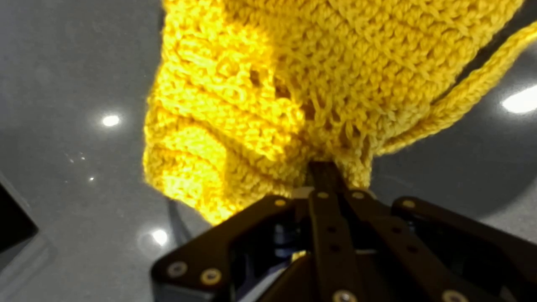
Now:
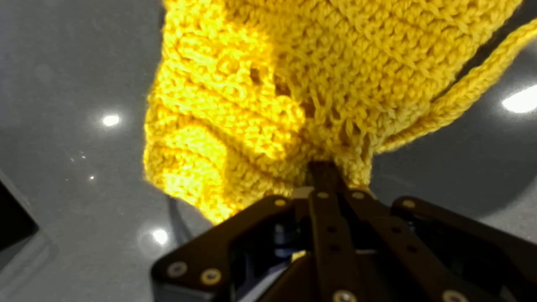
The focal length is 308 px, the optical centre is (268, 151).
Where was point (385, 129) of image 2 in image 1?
[385, 132]
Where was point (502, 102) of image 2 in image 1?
[502, 104]
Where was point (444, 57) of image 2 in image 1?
[444, 59]
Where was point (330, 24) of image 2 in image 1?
[330, 27]
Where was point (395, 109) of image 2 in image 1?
[395, 111]
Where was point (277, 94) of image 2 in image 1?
[276, 96]
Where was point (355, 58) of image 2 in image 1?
[355, 61]
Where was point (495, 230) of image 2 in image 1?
on the gripper
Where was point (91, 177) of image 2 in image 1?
[91, 178]
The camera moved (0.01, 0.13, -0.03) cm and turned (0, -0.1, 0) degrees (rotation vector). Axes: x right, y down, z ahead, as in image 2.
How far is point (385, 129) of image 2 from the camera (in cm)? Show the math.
In image 1: (385, 132)
Lens distortion: small
With the camera's turn undone = (385, 132) rotated by (0, 0.1, 0) degrees = (386, 132)
Shift in y = 132 − 129 = 3 px, too small to triangulate
Depth by eye ≈ 15.0 cm
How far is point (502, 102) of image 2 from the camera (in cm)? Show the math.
In image 1: (502, 104)
Lens distortion: small
With the camera's turn undone = (502, 104) rotated by (0, 0.1, 0) degrees = (503, 104)
Shift in y = 104 − 102 = 2 px, too small to triangulate
Depth by eye ≈ 16.3 cm
